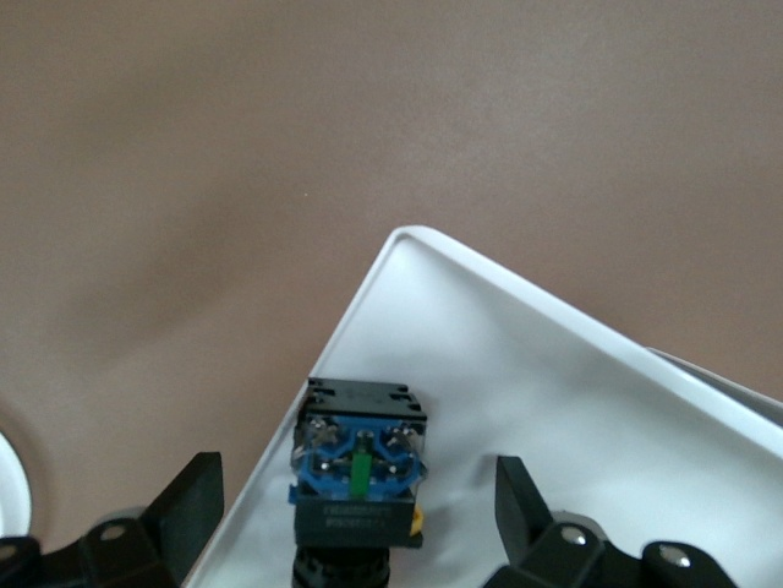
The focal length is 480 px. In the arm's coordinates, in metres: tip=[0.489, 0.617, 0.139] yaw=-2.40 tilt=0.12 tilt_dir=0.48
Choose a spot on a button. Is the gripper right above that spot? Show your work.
Button: at (360, 472)
Spot straight below the gripper: (366, 461)
Offset right in the picture ≈ -0.003 m
Offset up in the picture ≈ -0.004 m
Picture right, in the arm's axes = (cos(yaw), sin(yaw)) = (cos(-2.40), sin(-2.40)) = (-0.737, -0.675)
Picture up, in the arm's axes = (-sin(yaw), cos(yaw)) = (0.675, -0.737)
Move = offset right · picture right + offset up · picture up = -0.003 · (-0.737, -0.675) + (-0.004) · (0.675, -0.737) = (0.000, 0.005) m
Target = tip + move = (0.489, 0.617) + (0.000, 0.005) = (0.489, 0.622) m
Distance to move = √(0.000² + 0.005²) = 0.005 m
Lined up (within 0.02 m)? 0.005 < 0.02, so yes
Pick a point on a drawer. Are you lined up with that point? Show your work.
Drawer: at (549, 406)
Spot straight below the gripper: (366, 461)
Offset right in the picture ≈ 0.072 m
Offset up in the picture ≈ 0.010 m
Picture right, in the arm's axes = (cos(yaw), sin(yaw)) = (cos(-2.40), sin(-2.40)) = (-0.737, -0.675)
Picture up, in the arm's axes = (-sin(yaw), cos(yaw)) = (0.675, -0.737)
Move = offset right · picture right + offset up · picture up = 0.072 · (-0.737, -0.675) + 0.010 · (0.675, -0.737) = (-0.046, -0.056) m
Target = tip + move = (0.489, 0.617) + (-0.046, -0.056) = (0.443, 0.561) m
Distance to move = √((-0.046)² + (-0.056)²) = 0.072 m
Lined up (within 0.02 m)? 0.072 ≥ 0.02, so no
